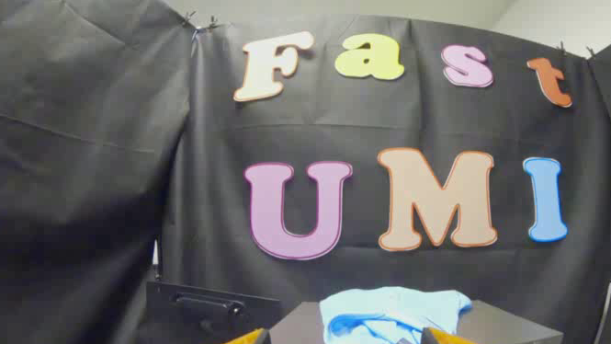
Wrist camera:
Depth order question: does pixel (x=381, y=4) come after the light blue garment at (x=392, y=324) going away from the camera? yes
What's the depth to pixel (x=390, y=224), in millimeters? around 708mm
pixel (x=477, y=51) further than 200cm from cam no
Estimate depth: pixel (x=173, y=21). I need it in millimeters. around 940mm
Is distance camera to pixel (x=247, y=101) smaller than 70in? yes
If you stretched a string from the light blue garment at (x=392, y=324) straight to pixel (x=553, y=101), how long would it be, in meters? around 0.980m
